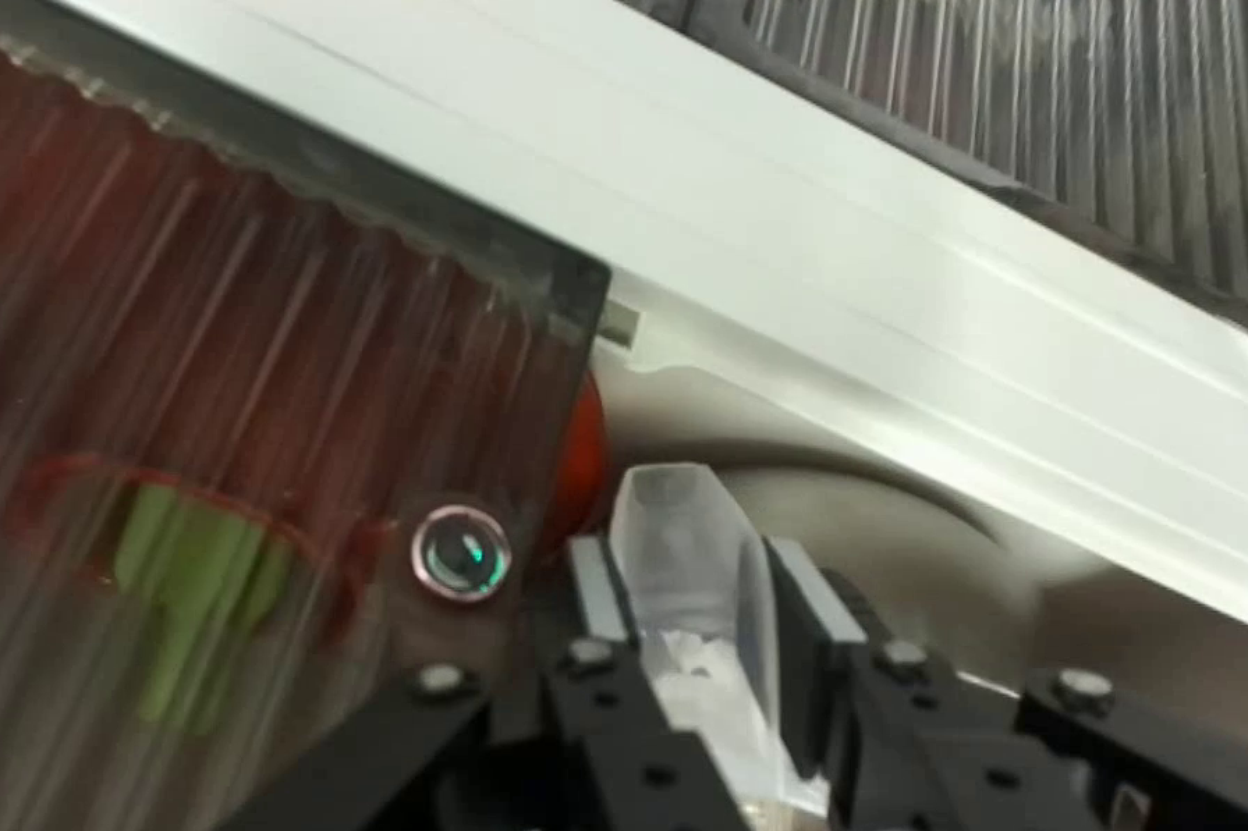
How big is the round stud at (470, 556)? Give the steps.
True size ≈ 1.5 cm
Edge pixels: (413, 534), (508, 572)
Size in the image = √((508 − 413)² + (572 − 534)²) = 102 px
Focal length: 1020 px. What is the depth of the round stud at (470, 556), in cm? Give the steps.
Depth = focal length × true size / size in the image = 1020 × 1.5 / 102 = 15.0 cm
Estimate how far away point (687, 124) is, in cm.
18.9
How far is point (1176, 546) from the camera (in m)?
0.20
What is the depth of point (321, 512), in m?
0.16
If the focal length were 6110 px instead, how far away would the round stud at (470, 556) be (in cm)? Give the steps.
Depth = focal length × true size / size in the image = 6110 × 1.5 / 102 = 89.9 cm
